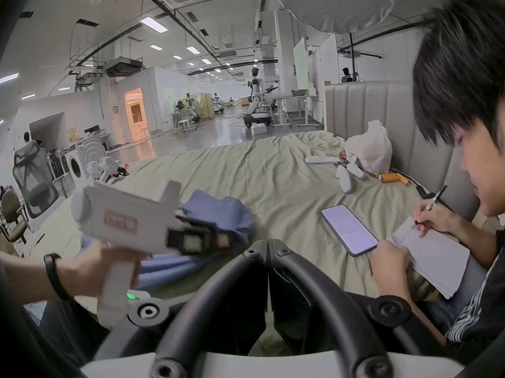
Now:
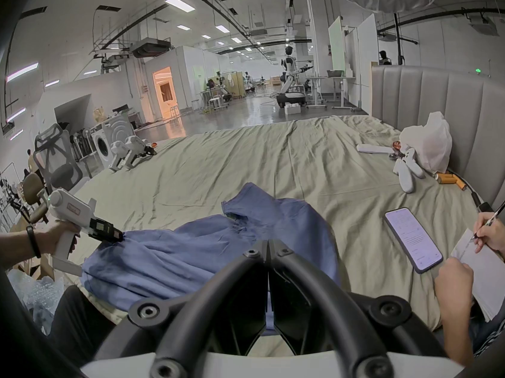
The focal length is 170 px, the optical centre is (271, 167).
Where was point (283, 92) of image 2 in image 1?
[250, 112]
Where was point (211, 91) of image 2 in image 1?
[180, 113]
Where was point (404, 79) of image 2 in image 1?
[351, 94]
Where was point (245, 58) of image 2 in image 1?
[215, 79]
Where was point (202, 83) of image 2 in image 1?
[171, 104]
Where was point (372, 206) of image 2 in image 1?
[311, 206]
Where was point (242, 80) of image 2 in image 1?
[211, 101]
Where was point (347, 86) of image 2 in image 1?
[311, 104]
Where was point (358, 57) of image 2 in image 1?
[321, 75]
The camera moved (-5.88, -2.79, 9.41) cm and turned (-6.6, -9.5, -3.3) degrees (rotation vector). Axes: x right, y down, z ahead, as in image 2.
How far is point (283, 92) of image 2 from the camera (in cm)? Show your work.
Same point in image 1: (250, 112)
Lens distortion: too large to triangulate
Estimated depth ≈ 398.7 cm
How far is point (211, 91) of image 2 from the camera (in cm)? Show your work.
Same point in image 1: (180, 113)
Lens distortion: too large to triangulate
Estimated depth ≈ 588.4 cm
